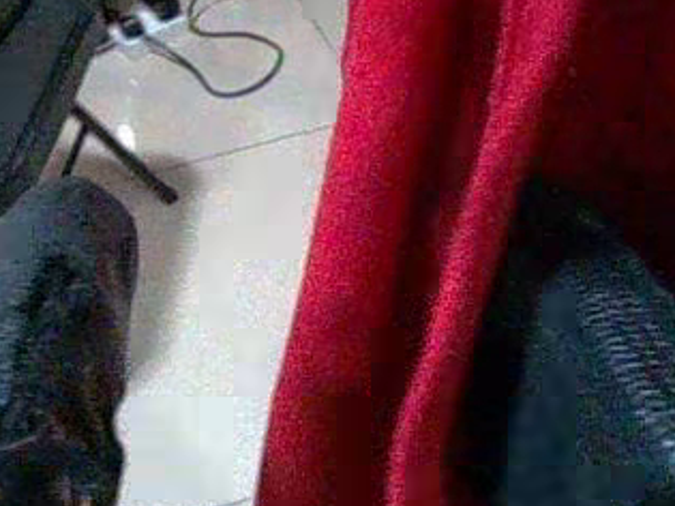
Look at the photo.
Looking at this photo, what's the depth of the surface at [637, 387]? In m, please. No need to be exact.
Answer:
Looks like 0.07 metres.
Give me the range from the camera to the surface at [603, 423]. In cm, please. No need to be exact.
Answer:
It's 7 centimetres away.
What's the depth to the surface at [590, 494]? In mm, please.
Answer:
68 millimetres or so.
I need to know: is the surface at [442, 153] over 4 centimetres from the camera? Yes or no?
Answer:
Yes.
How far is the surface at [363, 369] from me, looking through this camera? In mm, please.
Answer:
That's 89 millimetres.
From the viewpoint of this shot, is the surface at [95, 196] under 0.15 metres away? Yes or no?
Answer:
Yes.
